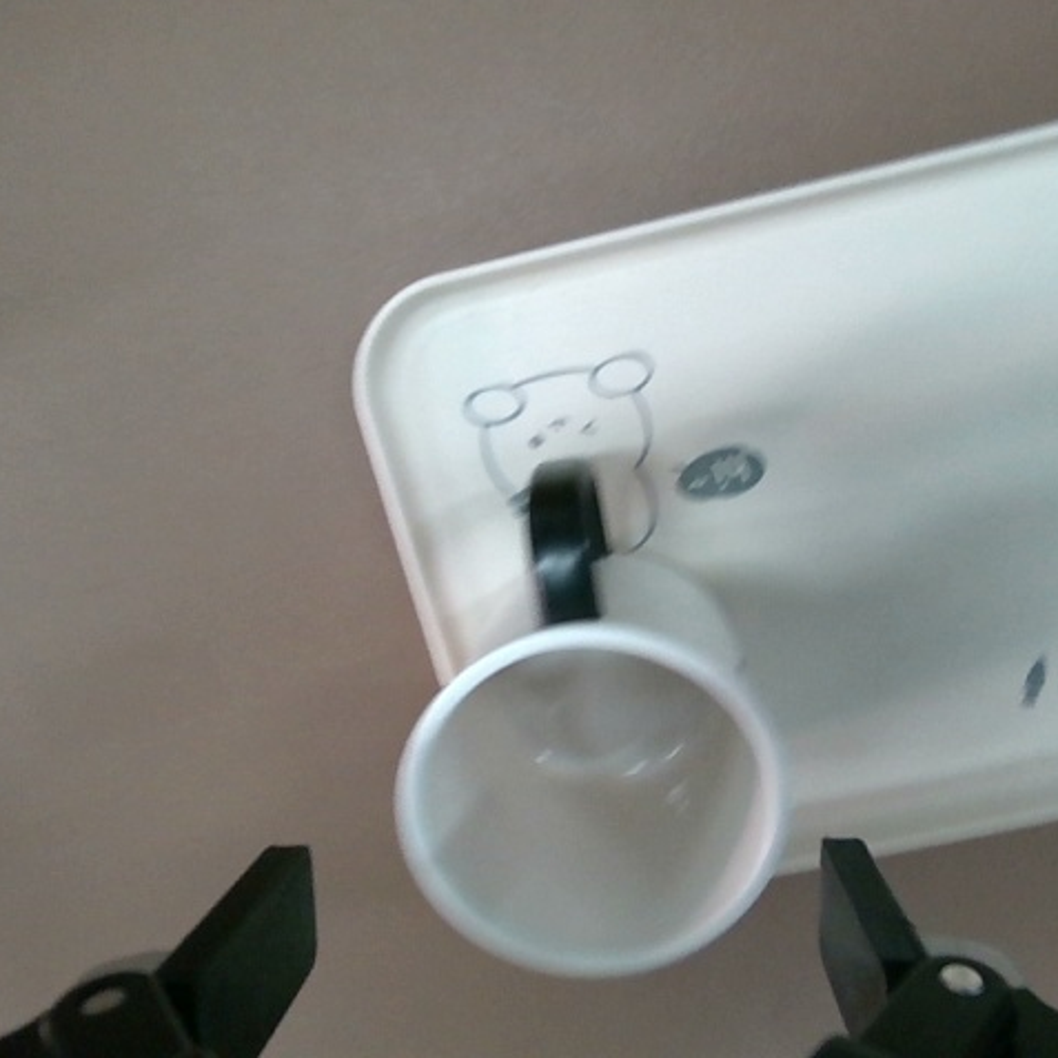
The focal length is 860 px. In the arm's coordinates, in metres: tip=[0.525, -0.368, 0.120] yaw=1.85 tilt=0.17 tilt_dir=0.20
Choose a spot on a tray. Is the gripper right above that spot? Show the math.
Tray: pixel (970, 415)
Where the gripper would land: (599, 621)
Offset right in the image ~ 0.119 m
Offset up in the image ~ 0.068 m
Image right, in the arm's axes = (cos(yaw), sin(yaw)) = (cos(1.85), sin(1.85)) = (-0.276, 0.961)
Image up, in the arm's axes = (-sin(yaw), cos(yaw)) = (-0.961, -0.276)
Move = offset right * image right + offset up * image up = 0.119 * (-0.276, 0.961) + 0.068 * (-0.961, -0.276) = (-0.098, 0.096) m
New position = tip + move = (0.525, -0.368) + (-0.098, 0.096) = (0.427, -0.272) m
Distance to move = sqrt((-0.098)**2 + 0.096**2) = 0.137 m
Lined up (within 0.02 m)? 0.137 >= 0.02, so no
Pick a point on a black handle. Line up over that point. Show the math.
Black handle: pixel (566, 537)
Where the gripper would land: (599, 621)
Offset right in the image ~ -0.004 m
Offset up in the image ~ 0.048 m
Image right, in the arm's axes = (cos(yaw), sin(yaw)) = (cos(1.85), sin(1.85)) = (-0.276, 0.961)
Image up, in the arm's axes = (-sin(yaw), cos(yaw)) = (-0.961, -0.276)
Move = offset right * image right + offset up * image up = -0.004 * (-0.276, 0.961) + 0.048 * (-0.961, -0.276) = (-0.045, -0.017) m
New position = tip + move = (0.525, -0.368) + (-0.045, -0.017) = (0.480, -0.385) m
Distance to move = sqrt((-0.045)**2 + (-0.017)**2) = 0.048 m
Lined up before the move (within 0.02 m)? 0.048 >= 0.02, so no
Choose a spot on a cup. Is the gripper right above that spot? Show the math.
Cup: pixel (591, 781)
Where the gripper would land: (599, 621)
Offset right in the image ~ -0.004 m
Offset up in the image ~ -0.053 m
Image right, in the arm's axes = (cos(yaw), sin(yaw)) = (cos(1.85), sin(1.85)) = (-0.276, 0.961)
Image up, in the arm's axes = (-sin(yaw), cos(yaw)) = (-0.961, -0.276)
Move = offset right * image right + offset up * image up = -0.004 * (-0.276, 0.961) + (-0.053) * (-0.961, -0.276) = (0.052, 0.011) m
New position = tip + move = (0.525, -0.368) + (0.052, 0.011) = (0.577, -0.357) m
Distance to move = sqrt(0.052**2 + 0.011**2) = 0.053 m
Lined up (within 0.02 m)? 0.053 >= 0.02, so no
